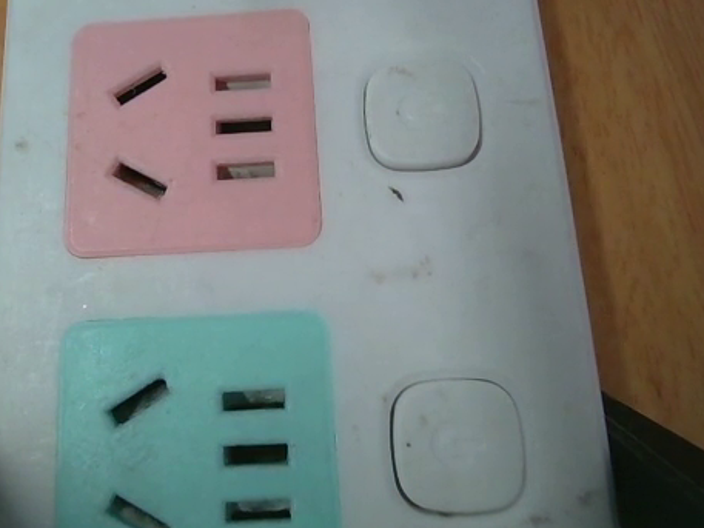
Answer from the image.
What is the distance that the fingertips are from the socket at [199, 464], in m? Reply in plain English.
From the fingertips, the distance to the socket at [199, 464] comes to 0.026 meters.
